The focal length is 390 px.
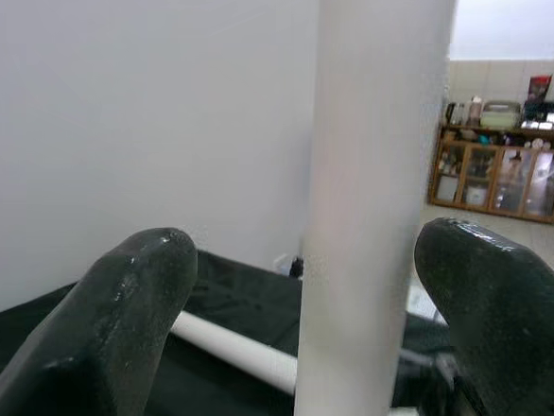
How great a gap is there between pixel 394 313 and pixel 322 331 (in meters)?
0.020

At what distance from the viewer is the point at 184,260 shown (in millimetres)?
93

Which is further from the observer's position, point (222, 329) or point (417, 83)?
point (222, 329)

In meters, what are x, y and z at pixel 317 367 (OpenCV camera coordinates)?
(0.012, 0.046, 0.110)

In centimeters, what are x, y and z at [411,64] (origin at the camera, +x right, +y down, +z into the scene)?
(3.1, -3.2, 8.7)

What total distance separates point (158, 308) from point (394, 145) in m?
0.064

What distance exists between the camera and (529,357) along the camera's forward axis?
62 millimetres

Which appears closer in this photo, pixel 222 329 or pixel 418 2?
pixel 418 2

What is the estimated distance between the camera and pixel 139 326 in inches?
2.60

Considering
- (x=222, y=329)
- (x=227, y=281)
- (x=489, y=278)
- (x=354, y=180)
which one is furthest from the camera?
(x=227, y=281)

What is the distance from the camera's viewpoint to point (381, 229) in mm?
97

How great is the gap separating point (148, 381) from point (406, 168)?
7.3cm

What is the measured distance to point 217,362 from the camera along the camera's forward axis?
0.418 meters

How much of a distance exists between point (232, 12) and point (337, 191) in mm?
882

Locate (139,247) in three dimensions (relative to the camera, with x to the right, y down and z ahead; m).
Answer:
(-0.028, 0.008, 0.078)

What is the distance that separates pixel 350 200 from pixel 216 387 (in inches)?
13.74

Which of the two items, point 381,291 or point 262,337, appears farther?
point 262,337

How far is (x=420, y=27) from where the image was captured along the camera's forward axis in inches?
3.40

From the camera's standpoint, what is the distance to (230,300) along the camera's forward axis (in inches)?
21.72

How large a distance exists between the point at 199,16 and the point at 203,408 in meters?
0.724

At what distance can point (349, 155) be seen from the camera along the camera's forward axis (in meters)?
0.094

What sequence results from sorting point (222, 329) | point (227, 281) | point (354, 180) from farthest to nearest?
point (227, 281) → point (222, 329) → point (354, 180)

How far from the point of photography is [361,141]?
0.092 meters
